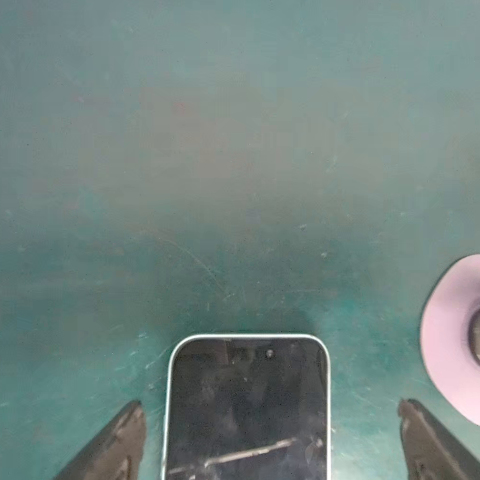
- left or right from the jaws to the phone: Left
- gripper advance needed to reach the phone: 0.028 m
